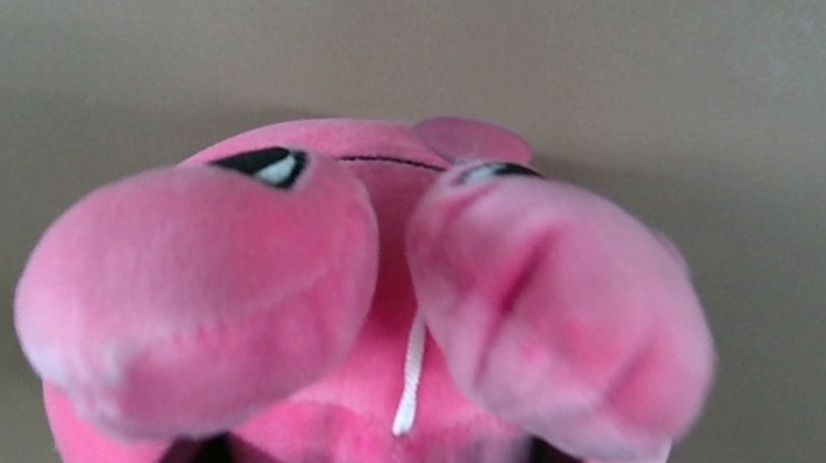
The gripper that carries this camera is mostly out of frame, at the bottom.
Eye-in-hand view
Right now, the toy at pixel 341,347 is 74mm from the gripper tips.
